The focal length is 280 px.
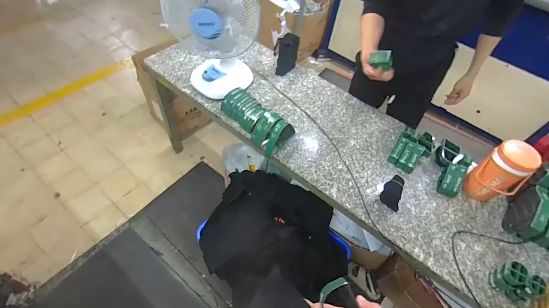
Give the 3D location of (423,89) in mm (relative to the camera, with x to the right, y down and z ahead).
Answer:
(640, -276, 1200)

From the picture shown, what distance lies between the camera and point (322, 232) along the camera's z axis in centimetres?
124.3

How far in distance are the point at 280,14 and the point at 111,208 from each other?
1.91m

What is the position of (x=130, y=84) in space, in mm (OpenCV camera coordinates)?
(-1202, -582, 2333)

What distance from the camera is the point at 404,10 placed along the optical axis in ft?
3.07

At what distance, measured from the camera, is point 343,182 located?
1084 millimetres

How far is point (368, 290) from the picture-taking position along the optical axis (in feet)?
4.85

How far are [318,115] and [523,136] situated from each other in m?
1.91

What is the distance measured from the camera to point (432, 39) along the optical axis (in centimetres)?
102.7

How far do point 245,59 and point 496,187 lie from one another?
4.058 feet

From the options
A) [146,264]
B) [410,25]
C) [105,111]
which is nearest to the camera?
[410,25]

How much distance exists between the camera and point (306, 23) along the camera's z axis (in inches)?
99.36

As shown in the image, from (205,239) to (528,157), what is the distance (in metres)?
1.23

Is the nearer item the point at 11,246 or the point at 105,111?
the point at 11,246

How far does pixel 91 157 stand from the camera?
193.2 cm

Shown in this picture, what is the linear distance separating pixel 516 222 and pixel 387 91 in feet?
2.21

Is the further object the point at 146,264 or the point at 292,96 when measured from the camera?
the point at 146,264

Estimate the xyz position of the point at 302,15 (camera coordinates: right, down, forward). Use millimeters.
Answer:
(237, -1176, 2365)

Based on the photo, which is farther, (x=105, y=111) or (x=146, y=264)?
(x=105, y=111)

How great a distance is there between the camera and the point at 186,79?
1334 millimetres

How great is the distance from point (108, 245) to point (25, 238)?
51.7cm

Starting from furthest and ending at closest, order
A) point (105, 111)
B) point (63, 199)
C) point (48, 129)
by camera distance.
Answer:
point (105, 111) → point (48, 129) → point (63, 199)

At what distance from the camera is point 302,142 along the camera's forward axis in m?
1.18
